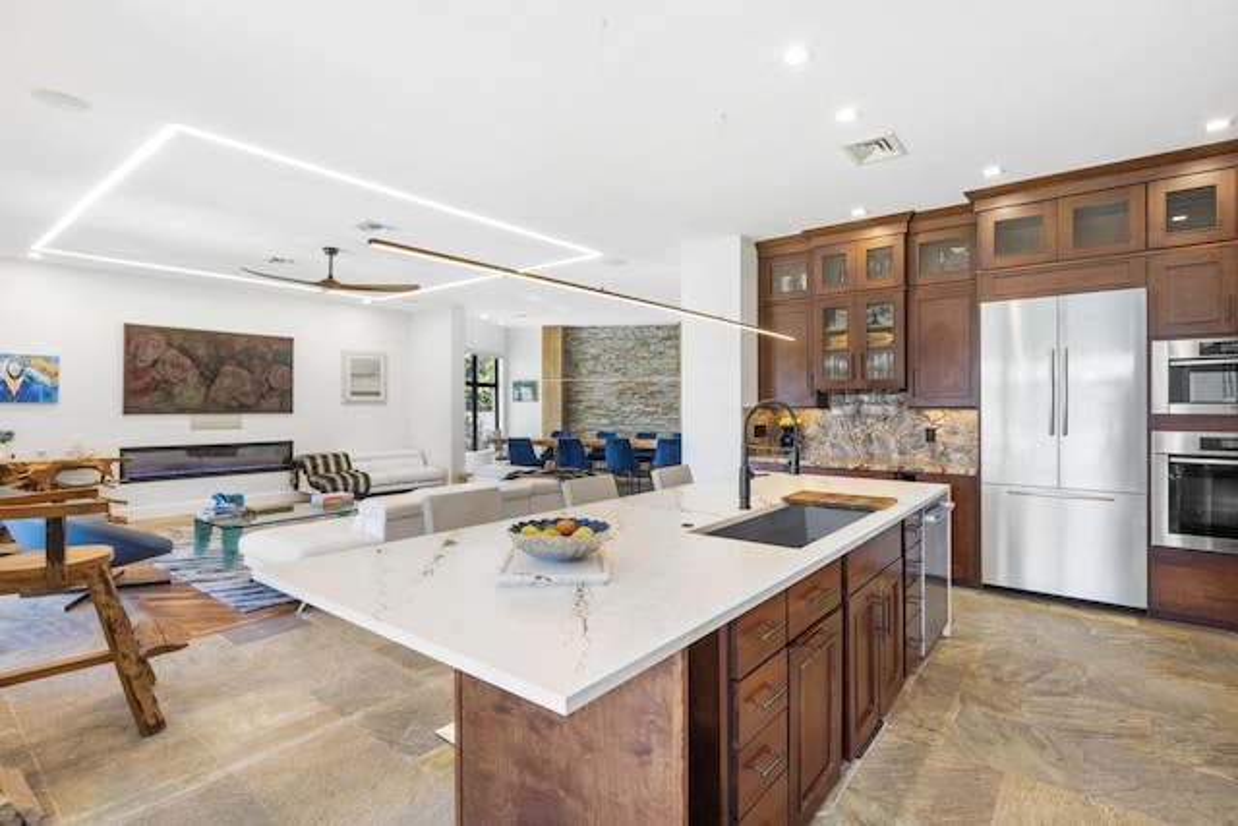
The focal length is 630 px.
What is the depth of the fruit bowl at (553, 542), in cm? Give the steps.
Edges: (508, 534), (609, 534)
Actual size ≈ 27.3 cm
Size in the image = 609 - 508 = 101 px
Distance from the camera = focal length * actual size / size in the image = 630 * 27.3 / 101 = 170.3 cm
